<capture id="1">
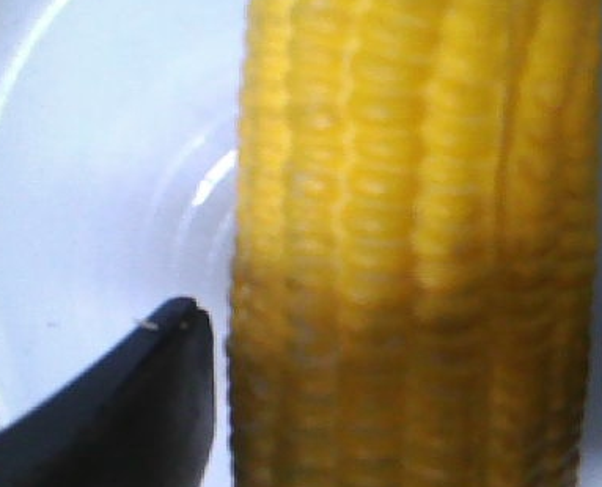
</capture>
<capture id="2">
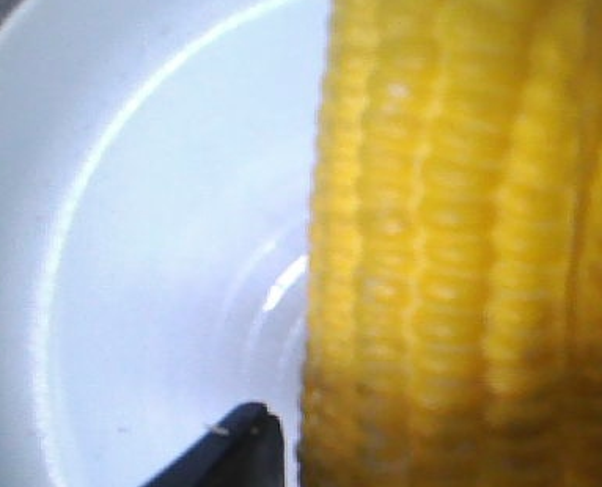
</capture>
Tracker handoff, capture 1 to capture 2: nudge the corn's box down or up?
down
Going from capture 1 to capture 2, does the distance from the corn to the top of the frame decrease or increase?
increase
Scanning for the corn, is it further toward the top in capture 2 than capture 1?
no
